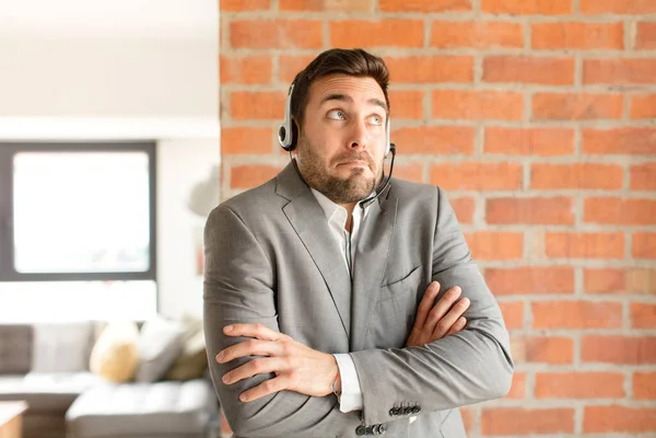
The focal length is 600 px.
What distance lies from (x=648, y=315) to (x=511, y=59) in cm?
87

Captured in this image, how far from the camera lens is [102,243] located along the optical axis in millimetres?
5992

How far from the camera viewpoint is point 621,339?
1.79m

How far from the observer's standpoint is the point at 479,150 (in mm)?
1751

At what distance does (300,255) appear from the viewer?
129 centimetres

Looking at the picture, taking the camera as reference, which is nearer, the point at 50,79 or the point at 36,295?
the point at 50,79

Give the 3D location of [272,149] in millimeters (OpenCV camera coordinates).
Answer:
(-158, -198, 1707)

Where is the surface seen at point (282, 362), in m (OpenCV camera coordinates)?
(-0.09, 0.27, 1.14)

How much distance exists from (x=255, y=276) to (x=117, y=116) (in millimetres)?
3985

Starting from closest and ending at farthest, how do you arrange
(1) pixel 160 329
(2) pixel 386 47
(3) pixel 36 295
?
(2) pixel 386 47
(1) pixel 160 329
(3) pixel 36 295

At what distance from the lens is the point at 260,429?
3.80 ft

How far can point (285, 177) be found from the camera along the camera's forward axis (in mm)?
1387

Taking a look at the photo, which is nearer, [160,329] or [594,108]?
[594,108]

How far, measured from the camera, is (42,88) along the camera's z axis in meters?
4.65

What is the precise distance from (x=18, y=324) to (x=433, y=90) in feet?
15.8

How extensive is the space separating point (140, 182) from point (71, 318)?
59.1 inches

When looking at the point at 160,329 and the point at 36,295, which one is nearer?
the point at 160,329

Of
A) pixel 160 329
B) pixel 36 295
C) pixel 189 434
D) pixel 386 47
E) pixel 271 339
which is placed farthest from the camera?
pixel 36 295

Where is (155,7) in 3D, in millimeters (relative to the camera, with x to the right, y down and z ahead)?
(-1111, -1365, 3852)

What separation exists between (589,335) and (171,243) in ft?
15.7

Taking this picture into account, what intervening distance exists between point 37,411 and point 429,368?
14.2 feet

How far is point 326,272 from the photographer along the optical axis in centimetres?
130

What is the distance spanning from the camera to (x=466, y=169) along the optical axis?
5.74 ft
